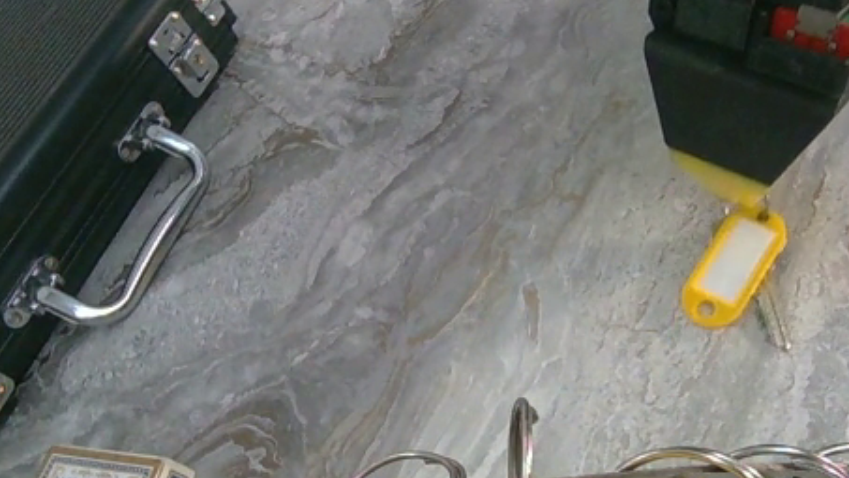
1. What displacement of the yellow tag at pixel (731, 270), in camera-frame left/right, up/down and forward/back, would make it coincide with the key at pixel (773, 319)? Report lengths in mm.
right: 14 mm, down: 16 mm, back: 0 mm
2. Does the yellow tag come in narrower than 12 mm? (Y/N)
N
